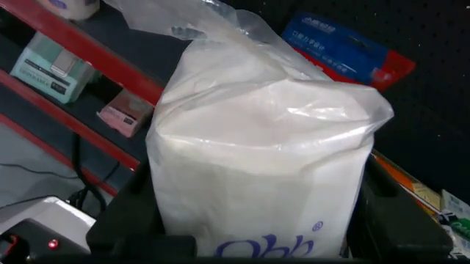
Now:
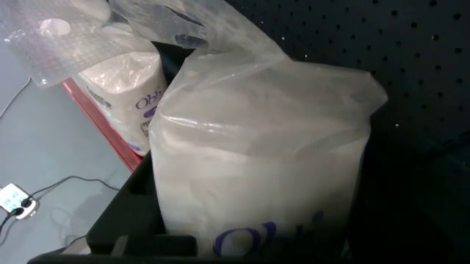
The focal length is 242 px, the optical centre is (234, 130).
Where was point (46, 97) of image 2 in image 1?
out of view
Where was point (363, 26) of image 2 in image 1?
out of view
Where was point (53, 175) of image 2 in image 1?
out of view
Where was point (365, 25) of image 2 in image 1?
out of view
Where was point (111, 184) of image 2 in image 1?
[5, 160]
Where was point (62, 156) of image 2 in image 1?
out of view
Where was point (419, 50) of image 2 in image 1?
out of view
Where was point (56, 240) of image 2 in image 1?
out of view
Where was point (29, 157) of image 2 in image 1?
out of view
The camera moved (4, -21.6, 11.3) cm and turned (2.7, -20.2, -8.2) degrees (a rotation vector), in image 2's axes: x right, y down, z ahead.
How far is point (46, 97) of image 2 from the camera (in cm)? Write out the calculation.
Match in image 1: out of view, so can't triangulate
Depth: about 135.4 cm
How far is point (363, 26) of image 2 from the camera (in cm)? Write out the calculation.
Match in image 1: out of view, so can't triangulate
Depth: about 29.4 cm
